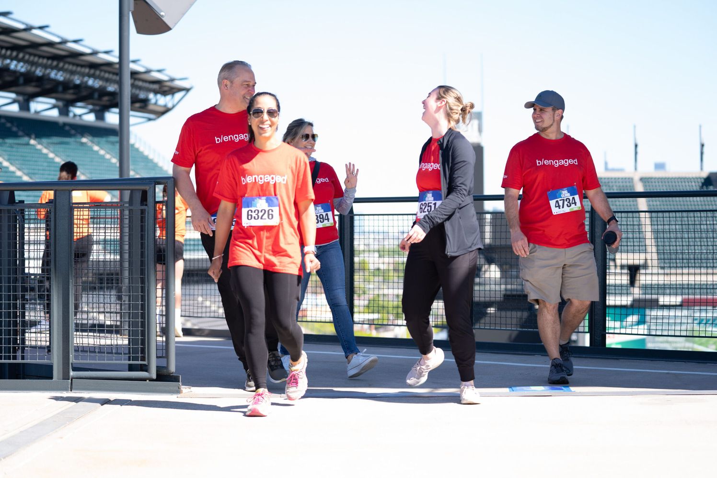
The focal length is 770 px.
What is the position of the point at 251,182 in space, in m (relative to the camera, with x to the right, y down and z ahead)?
(-0.58, -0.31, 4.15)

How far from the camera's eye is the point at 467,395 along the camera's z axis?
4426mm

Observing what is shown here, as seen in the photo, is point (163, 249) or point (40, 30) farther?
point (40, 30)

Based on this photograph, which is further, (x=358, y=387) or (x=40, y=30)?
(x=40, y=30)

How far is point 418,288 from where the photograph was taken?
4.68m

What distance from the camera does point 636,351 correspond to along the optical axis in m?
6.43

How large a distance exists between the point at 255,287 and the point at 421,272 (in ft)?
3.56

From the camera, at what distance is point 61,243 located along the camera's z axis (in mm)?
4734

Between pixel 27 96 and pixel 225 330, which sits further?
pixel 27 96

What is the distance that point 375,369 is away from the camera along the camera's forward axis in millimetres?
5938

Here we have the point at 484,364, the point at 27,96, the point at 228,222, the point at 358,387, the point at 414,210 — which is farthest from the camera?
the point at 27,96

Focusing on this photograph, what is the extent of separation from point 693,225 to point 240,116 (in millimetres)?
3985

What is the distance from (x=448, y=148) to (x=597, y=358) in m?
2.90

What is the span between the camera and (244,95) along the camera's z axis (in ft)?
15.7

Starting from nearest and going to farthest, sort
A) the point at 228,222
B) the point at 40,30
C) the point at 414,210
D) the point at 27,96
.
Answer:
the point at 228,222, the point at 414,210, the point at 40,30, the point at 27,96

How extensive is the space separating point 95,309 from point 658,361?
172 inches

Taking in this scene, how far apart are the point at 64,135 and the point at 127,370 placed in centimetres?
3925

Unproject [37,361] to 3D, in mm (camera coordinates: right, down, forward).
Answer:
(-1974, 756, 4734)

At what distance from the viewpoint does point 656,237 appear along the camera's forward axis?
6789mm

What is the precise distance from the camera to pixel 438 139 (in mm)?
4684

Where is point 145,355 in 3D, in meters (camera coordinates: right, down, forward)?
(-1.31, 0.72, 4.74)

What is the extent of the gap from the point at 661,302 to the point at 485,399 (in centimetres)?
297

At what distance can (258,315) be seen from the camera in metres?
4.15
